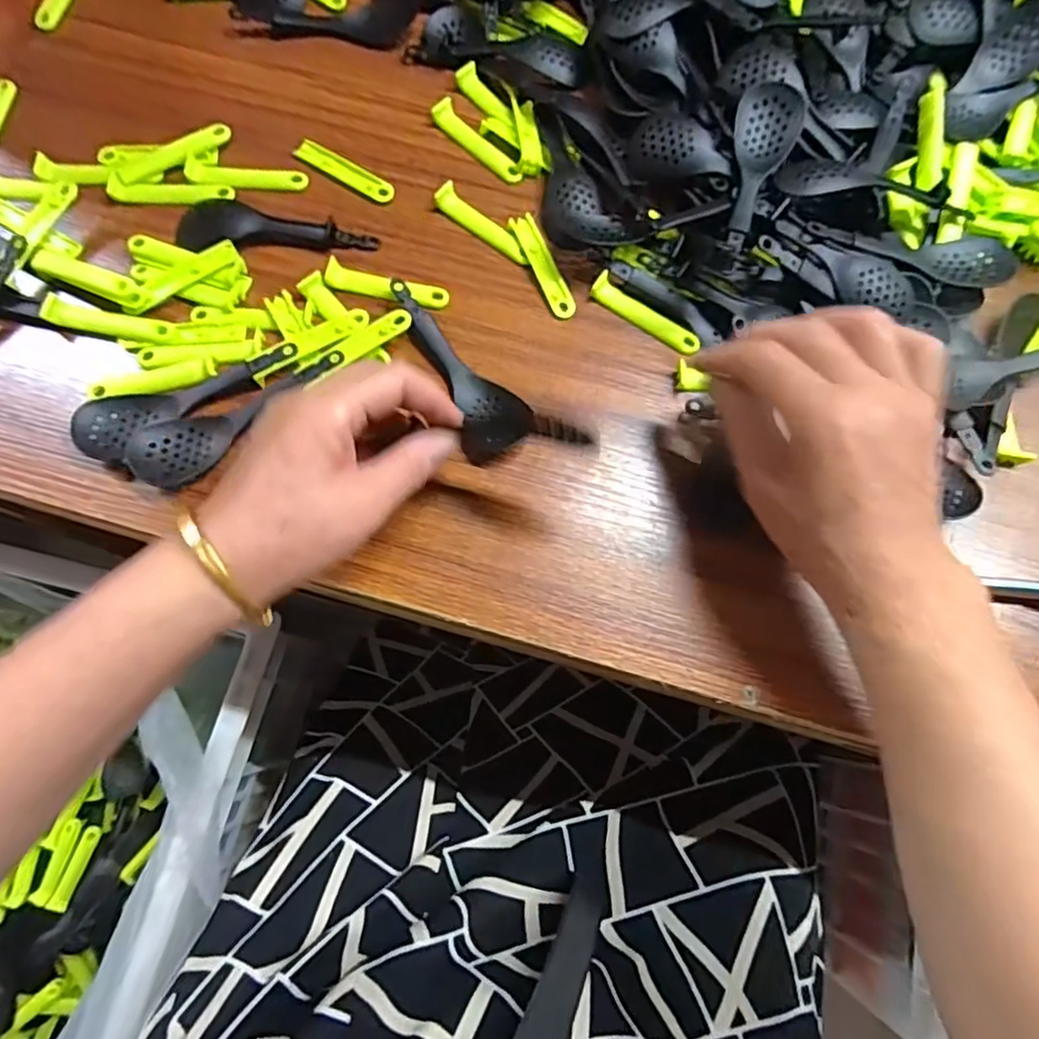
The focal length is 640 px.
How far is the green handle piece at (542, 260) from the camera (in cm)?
41.0
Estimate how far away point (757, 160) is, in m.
0.377
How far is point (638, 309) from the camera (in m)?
0.396
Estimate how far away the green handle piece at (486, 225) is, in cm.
41.8
